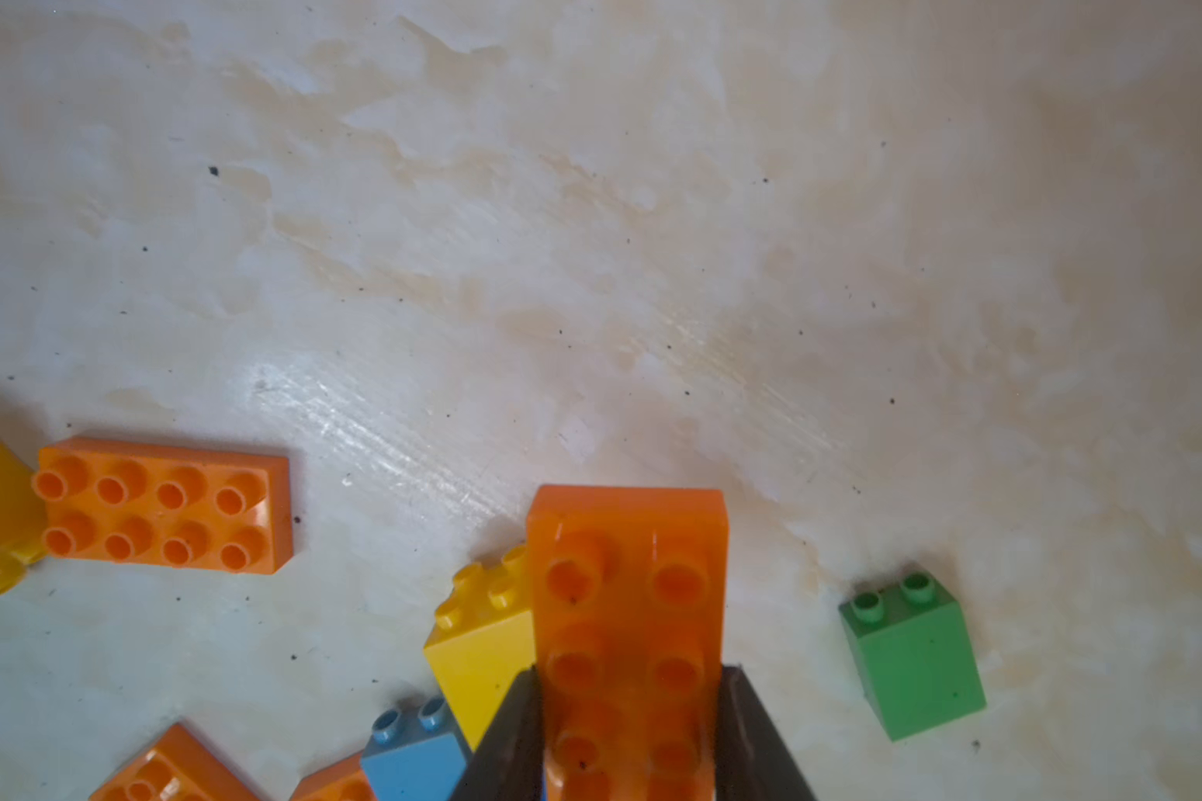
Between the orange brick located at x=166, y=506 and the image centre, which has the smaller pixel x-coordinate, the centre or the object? The object.
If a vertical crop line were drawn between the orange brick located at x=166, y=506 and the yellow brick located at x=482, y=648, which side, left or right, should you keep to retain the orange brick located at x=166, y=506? Left.
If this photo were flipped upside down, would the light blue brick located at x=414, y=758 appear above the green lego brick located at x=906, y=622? Yes.
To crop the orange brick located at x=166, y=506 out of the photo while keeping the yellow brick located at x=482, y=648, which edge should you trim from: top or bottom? Top.
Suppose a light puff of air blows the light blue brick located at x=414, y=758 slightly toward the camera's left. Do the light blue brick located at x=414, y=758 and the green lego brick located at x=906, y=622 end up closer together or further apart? Further apart.
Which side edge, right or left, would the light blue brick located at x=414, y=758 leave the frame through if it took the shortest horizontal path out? Left.
